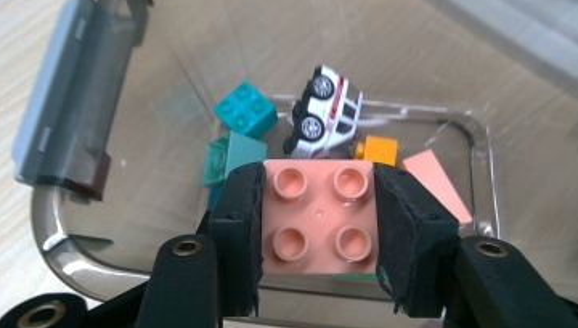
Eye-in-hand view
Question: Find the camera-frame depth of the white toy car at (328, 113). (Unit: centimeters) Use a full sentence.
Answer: The white toy car at (328, 113) has a depth from the camera of 21.1 cm.

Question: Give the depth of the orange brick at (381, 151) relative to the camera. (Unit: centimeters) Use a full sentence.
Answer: The estimated depth of the orange brick at (381, 151) from the camera is 21.2 cm.

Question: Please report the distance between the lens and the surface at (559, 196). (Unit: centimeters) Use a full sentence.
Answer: The camera is separated from the surface at (559, 196) by 23.5 cm.

